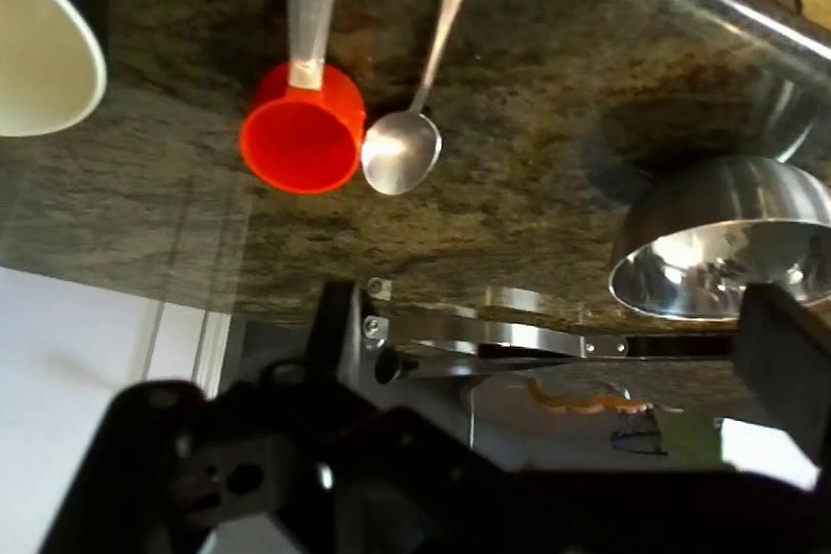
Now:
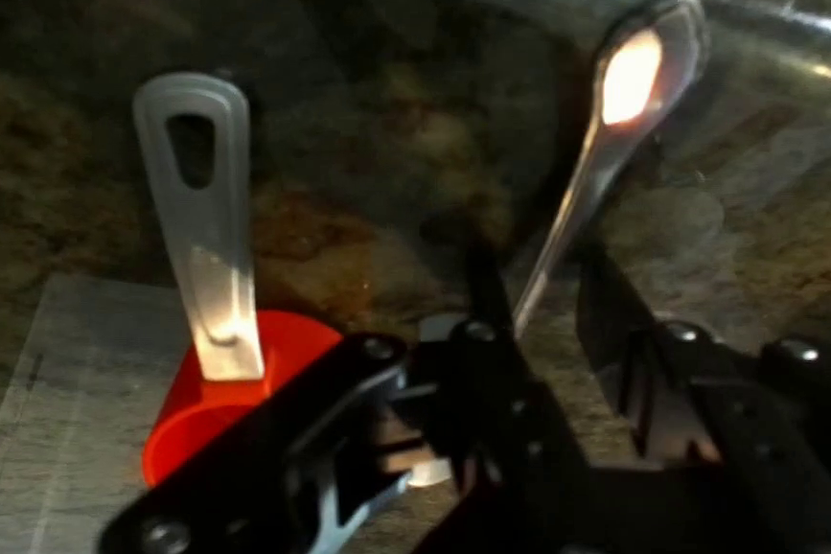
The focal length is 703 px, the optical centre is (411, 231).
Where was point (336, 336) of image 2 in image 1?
[352, 85]
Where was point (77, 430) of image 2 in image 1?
[165, 128]
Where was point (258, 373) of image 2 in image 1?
[317, 86]
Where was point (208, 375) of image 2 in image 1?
[291, 82]
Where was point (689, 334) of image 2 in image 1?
on the gripper
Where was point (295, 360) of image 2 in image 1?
[332, 88]
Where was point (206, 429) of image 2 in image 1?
[281, 116]
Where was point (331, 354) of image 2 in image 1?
on the gripper
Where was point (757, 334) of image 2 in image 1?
[584, 124]
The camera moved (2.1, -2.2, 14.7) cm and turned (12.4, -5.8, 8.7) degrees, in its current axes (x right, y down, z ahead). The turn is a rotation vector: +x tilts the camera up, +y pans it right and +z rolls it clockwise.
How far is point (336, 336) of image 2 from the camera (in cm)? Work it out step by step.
In image 1: (352, 85)
Lens distortion: small
Without the rotation = (352, 85) rotated by (-12.4, 5.8, -8.7) degrees = (414, 244)
Disparity in y = 244 − 336 = -92 px
Pixels from centre = 244 − 231 = 13 px
Depth = (focal length × move down − pixels from centre × move ahead) / disparity = (703 × (-2.2) − 13 × 14.7) / (-92) = (-1546.6 − 191.1) / (-92) = -1737.7 / (-92) = 18.9 cm
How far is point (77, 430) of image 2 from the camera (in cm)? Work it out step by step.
In image 1: (165, 128)
Lens distortion: small
Without the rotation = (165, 128) rotated by (-12.4, 5.8, -8.7) degrees = (242, 313)
Disparity in x = 242 − 77 = 165 px
Pixels from centre = 242 − 411 = -169 px
Depth = (focal length × move right − pixels from centre × move ahead) / disparity = (703 × 2.1 − (-169) × 14.7) / 165 = (1476.3 − (-2484.3)) / 165 = 3960.6 / 165 = 24.0 cm
